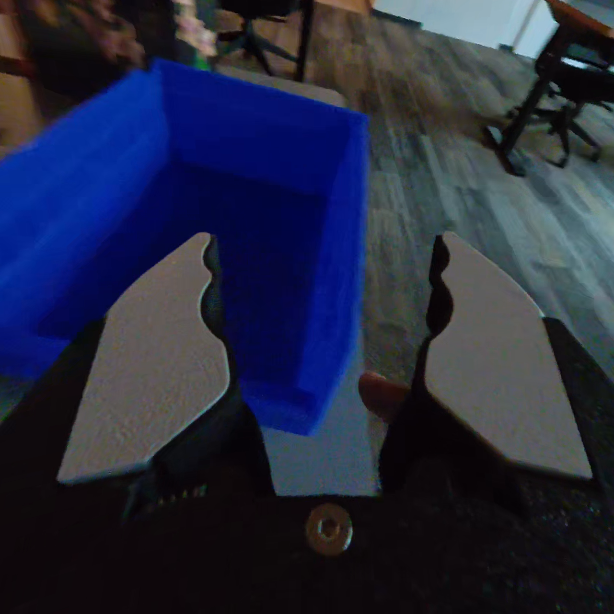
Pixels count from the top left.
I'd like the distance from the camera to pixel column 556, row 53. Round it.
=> Around 174 centimeters.
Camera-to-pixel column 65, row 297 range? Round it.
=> It's roughly 30 centimeters from the lens.
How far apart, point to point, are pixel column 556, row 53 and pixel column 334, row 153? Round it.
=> Approximately 215 centimeters.
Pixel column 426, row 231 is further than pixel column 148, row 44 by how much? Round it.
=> Pixel column 426, row 231 is farther by 118 centimeters.
